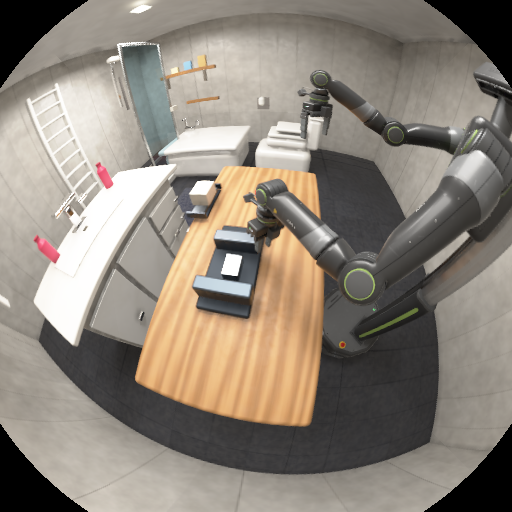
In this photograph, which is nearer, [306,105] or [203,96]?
[306,105]

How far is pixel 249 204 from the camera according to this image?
86.4 cm

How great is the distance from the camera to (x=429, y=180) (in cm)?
142.1

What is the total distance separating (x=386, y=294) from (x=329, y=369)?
90.3cm

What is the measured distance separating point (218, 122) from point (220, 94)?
2.012 feet

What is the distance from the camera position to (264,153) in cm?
219.2

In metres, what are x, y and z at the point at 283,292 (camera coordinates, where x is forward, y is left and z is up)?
(0.613, -0.093, -0.124)

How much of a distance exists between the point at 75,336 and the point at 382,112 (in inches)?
178.44

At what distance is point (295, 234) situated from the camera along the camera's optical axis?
386 millimetres

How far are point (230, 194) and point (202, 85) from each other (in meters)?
3.254

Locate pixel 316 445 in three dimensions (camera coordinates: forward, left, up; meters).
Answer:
(0.783, -0.445, -1.392)

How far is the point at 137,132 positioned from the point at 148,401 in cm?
426.8

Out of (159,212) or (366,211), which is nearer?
(159,212)

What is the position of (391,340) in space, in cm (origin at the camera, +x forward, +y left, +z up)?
(119.1, -118.9, -74.2)

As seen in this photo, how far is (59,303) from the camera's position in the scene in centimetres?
51.3

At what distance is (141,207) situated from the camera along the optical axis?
845 millimetres

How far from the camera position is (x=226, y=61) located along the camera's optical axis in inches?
72.89

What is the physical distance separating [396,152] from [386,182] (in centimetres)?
59.5

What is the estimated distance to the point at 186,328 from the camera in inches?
21.54

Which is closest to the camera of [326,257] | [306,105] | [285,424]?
[326,257]

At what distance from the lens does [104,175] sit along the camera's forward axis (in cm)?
91.6

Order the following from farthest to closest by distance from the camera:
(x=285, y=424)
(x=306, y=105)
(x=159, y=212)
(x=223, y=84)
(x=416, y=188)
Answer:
(x=223, y=84) > (x=416, y=188) > (x=159, y=212) > (x=306, y=105) > (x=285, y=424)

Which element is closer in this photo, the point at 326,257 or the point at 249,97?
the point at 326,257
